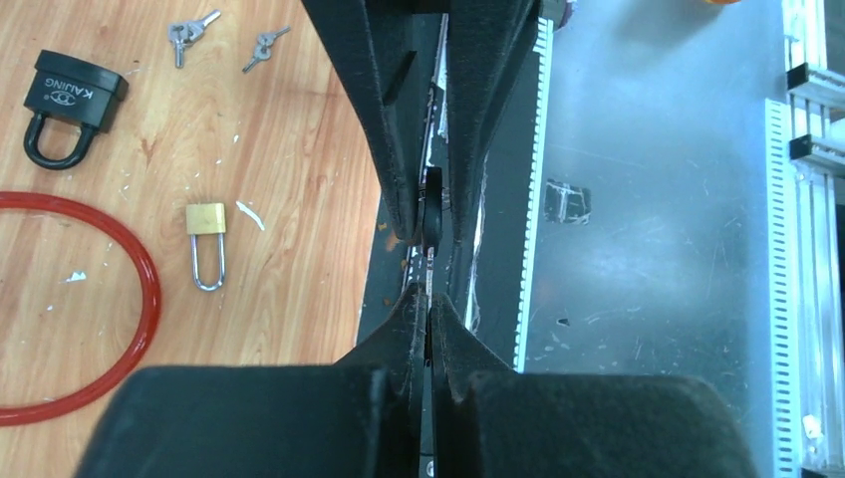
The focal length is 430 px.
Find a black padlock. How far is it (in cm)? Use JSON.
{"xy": [78, 92], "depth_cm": 33.1}
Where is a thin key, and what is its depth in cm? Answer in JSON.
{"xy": [268, 37], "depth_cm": 40.6}
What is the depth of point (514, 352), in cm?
42.6
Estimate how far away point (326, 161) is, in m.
0.405
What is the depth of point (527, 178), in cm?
46.1
